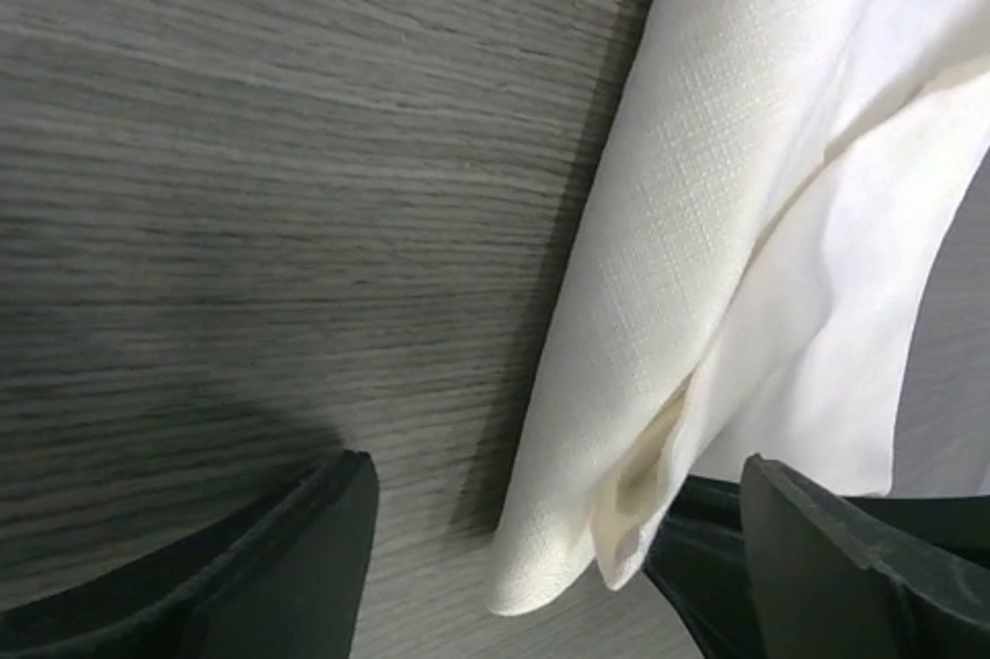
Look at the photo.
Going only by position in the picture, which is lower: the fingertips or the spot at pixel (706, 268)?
The fingertips are lower in the picture.
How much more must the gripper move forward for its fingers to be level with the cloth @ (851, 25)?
Roughly 9 centimetres.
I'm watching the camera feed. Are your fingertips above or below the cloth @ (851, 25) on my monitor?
In the shot, the fingertips are below the cloth @ (851, 25).
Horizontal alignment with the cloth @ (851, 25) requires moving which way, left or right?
Right, judging by the image.
